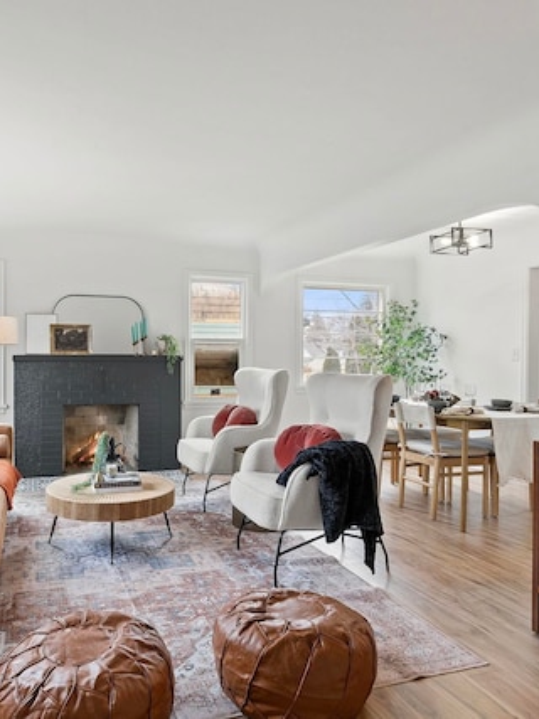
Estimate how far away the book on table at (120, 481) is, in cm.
368.8
